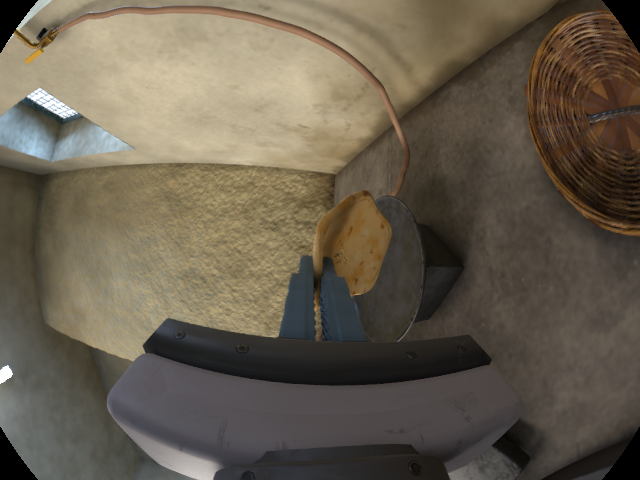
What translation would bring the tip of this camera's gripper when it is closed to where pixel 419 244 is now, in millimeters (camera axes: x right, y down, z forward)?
(141, -20, 80)

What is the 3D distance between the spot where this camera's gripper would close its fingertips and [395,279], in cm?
19.1

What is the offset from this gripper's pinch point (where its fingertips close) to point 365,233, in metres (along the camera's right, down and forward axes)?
(0.061, -0.034, 0.067)

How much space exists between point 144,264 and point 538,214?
1.55 metres

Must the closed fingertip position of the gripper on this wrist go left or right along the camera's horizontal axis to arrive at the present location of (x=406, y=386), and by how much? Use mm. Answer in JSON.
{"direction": "right", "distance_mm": 30}

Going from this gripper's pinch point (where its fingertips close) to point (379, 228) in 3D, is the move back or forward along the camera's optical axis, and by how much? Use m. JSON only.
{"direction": "forward", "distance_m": 0.084}

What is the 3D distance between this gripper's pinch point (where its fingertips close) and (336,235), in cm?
4.4

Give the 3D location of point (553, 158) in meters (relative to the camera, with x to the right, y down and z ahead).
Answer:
(0.270, -0.094, 0.143)

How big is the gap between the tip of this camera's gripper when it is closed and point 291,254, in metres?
0.99

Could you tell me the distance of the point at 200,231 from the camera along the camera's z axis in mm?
1088

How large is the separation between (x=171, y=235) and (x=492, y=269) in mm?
1342

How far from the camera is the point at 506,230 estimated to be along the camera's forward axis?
0.24 meters

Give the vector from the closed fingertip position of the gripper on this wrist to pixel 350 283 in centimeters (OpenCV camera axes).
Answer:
(4.4, 3.1, 8.2)

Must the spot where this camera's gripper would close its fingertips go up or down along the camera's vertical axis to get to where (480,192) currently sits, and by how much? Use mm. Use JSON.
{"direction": "up", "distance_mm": 103}

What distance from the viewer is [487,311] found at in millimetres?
259

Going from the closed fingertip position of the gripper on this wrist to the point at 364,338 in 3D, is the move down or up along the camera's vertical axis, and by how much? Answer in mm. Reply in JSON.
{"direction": "down", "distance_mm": 18}

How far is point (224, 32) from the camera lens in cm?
24.8

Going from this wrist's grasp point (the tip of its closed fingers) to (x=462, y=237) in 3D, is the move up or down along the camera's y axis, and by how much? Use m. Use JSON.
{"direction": "up", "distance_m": 0.030}

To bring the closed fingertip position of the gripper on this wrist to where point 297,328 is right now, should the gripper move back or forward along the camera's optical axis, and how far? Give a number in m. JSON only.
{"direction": "back", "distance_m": 0.111}

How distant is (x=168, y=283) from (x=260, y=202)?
28.02 inches
